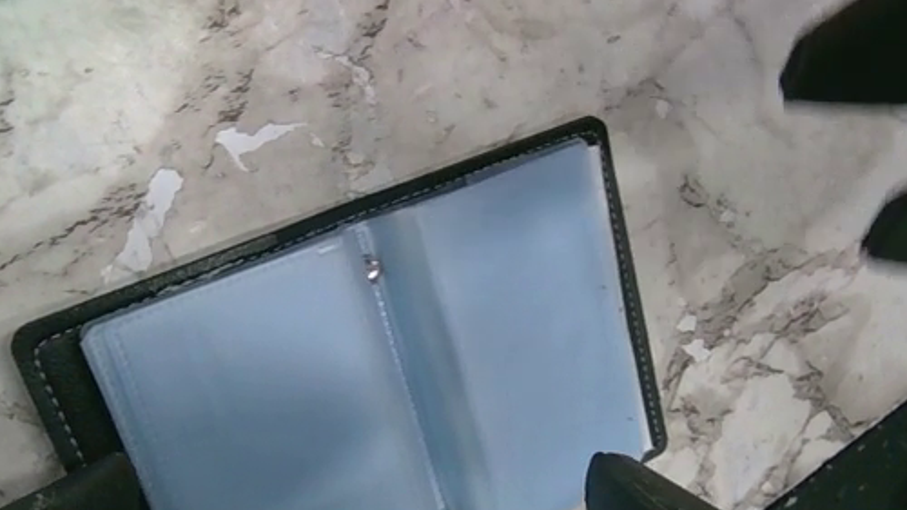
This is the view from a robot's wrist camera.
Current distance from fingertips to the card holder at pixel (361, 385)?
Answer: 3.7 cm
